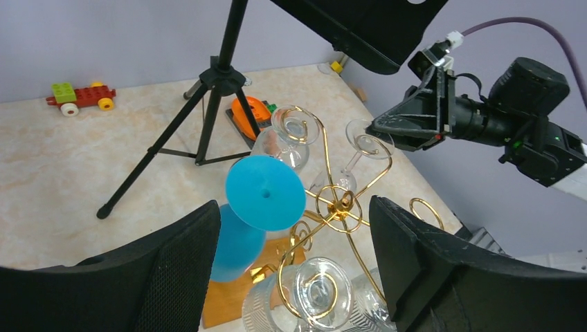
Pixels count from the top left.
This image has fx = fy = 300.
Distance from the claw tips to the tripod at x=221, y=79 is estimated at 0.340 meters.
